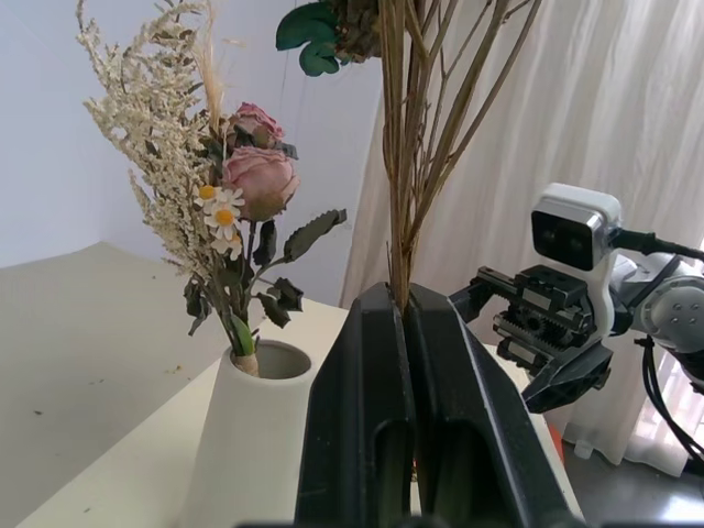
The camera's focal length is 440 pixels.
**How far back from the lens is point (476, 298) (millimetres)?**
288

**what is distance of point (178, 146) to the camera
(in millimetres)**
205

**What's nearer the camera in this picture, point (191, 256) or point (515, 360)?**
point (191, 256)

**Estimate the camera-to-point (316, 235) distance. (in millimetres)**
217

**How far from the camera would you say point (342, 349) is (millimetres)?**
72

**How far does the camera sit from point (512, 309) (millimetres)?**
285

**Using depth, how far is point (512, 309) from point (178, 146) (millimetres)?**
222

